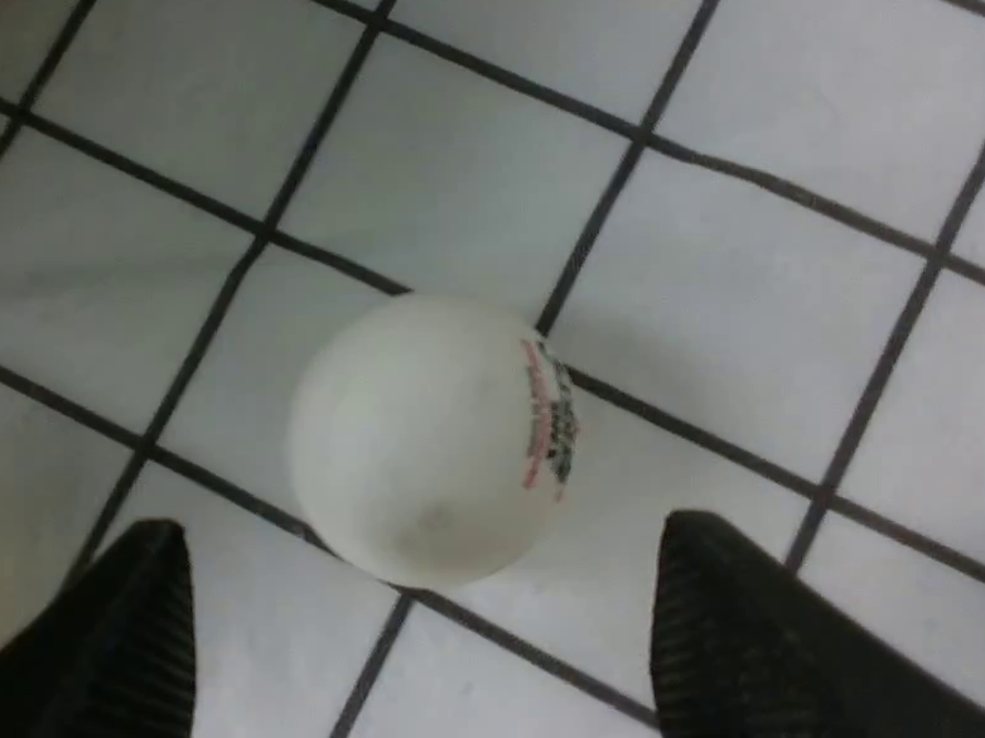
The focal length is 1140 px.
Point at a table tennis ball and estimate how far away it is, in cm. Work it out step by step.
Location: (433, 418)
Endpoints: (406, 584), (453, 298)
Size in pixels = √((453 - 406)² + (584 - 298)²) = 290 px
Actual size ≈ 3.8 cm
Depth = focal length · actual size / size in pixels = 1140 · 3.8 / 290 = 14.9 cm
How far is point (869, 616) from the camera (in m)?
0.162
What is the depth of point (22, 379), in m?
0.183
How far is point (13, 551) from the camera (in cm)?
17.8
